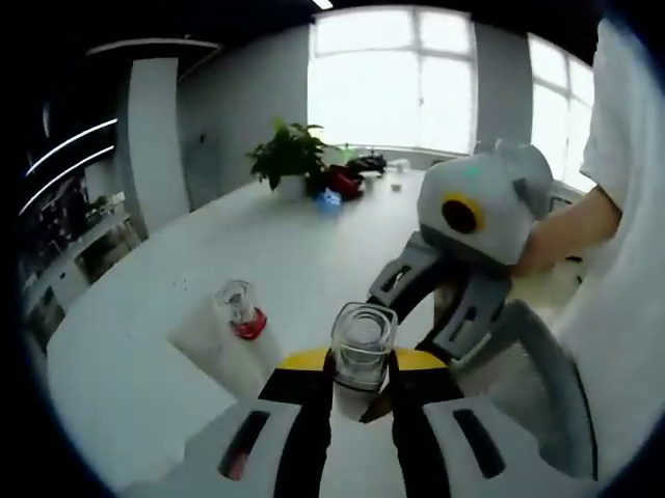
lens-to-white table at x=260, y=249 distance	582mm
straight-line distance the white table at x=260, y=249 to the green potted plant at x=293, y=155	449mm
the red collar at x=247, y=329 camera range	194mm
the green potted plant at x=293, y=155 distance from lens	802mm
pixel x=239, y=311 distance to camera	189mm
pixel x=451, y=90 behind pixel x=283, y=161 (depth)	720mm
